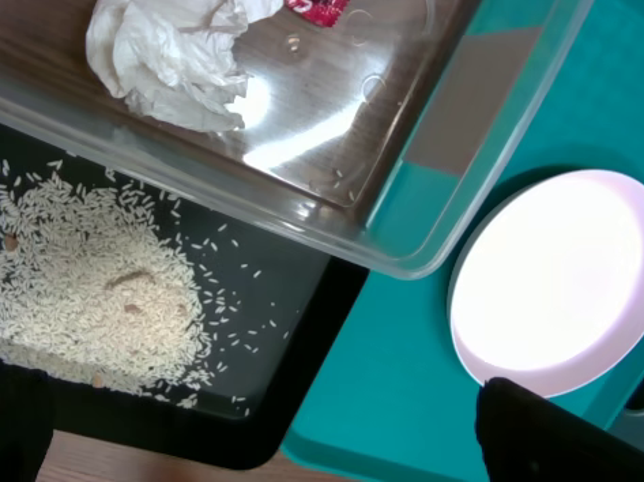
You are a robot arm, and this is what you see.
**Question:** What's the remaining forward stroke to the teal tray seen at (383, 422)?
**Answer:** 191 millimeters

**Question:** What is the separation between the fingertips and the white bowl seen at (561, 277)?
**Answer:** 345 millimeters

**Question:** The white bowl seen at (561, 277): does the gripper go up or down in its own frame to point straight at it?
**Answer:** down

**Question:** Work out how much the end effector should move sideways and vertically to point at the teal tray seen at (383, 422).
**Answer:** 95 millimeters to the right and 227 millimeters down

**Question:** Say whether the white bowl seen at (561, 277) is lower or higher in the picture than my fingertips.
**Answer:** higher

